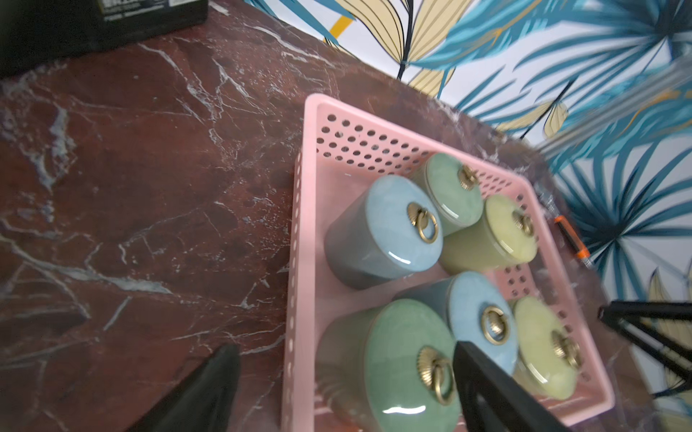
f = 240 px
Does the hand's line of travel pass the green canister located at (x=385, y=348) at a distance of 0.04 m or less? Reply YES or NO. NO
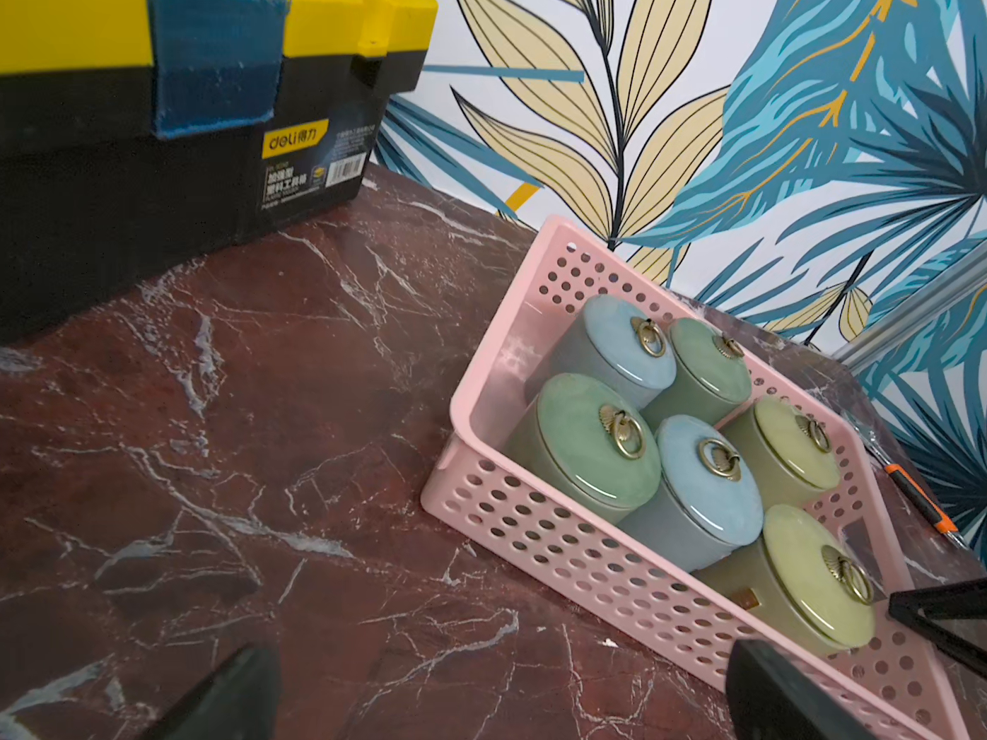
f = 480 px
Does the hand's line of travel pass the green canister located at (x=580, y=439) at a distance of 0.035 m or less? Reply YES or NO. NO
